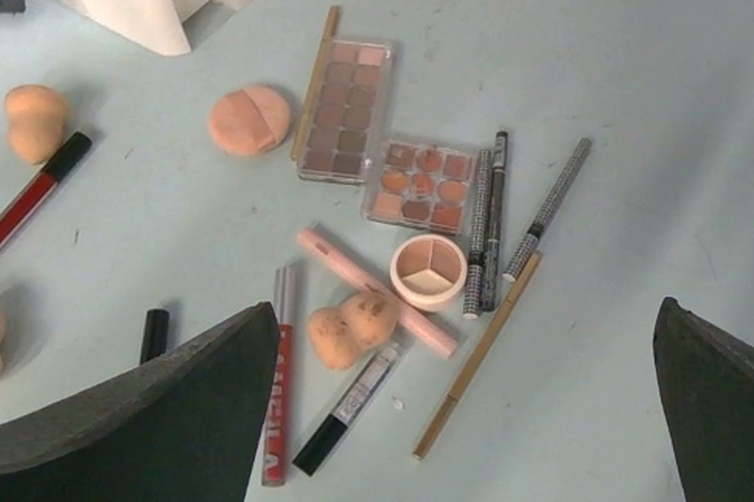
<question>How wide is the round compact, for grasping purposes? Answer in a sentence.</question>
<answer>The round compact is approximately 5.0 cm in width.</answer>
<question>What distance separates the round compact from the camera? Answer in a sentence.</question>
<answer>The round compact sits 43.1 cm from the camera.</answer>
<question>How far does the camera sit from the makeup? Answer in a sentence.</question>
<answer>The range from the camera to the makeup is 47.3 cm.</answer>
